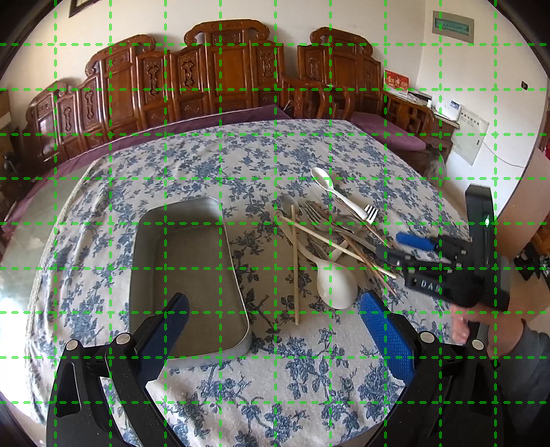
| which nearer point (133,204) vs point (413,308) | point (413,308) |
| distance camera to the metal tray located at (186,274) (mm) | 262 |
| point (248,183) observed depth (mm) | 402 |
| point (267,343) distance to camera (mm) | 209 |
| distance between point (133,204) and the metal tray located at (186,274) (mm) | 222 |
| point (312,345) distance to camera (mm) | 208 |
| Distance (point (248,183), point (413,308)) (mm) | 356 |
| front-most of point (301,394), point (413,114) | point (301,394) |
